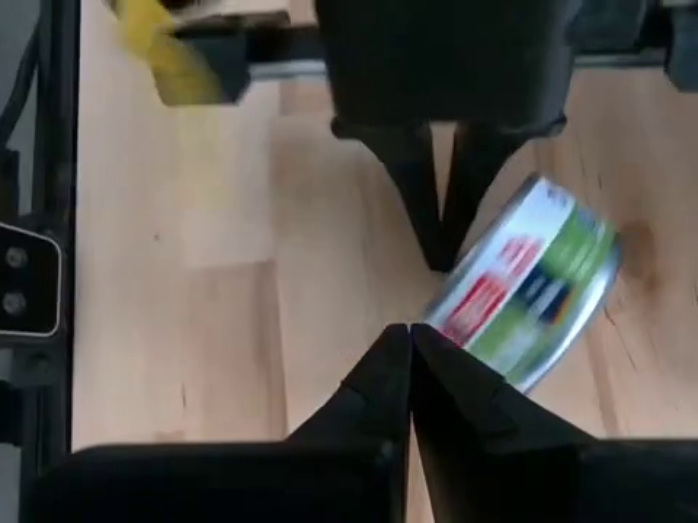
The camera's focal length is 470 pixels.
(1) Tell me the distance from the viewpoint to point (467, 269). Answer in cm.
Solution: 13.1 cm.
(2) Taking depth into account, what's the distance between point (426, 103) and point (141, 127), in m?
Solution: 0.189 m.
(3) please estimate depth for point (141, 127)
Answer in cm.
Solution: 23.4 cm.
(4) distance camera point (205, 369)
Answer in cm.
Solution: 20.5 cm.
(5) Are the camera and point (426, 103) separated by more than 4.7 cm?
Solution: Yes.
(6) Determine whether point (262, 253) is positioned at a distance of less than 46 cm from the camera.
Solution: Yes.
